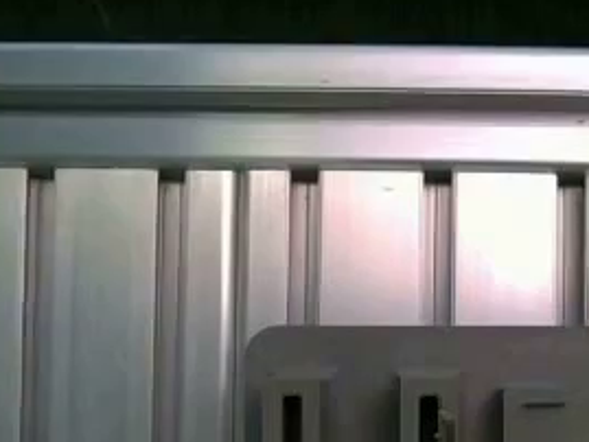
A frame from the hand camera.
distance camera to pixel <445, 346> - 9.5 inches.
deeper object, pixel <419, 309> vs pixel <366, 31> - Pixel <366, 31>.
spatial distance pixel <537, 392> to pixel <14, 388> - 6.0 inches.
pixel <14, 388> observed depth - 10.3 inches.
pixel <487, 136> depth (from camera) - 10.1 inches.
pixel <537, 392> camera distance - 9.0 inches.
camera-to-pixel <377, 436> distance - 9.5 inches.
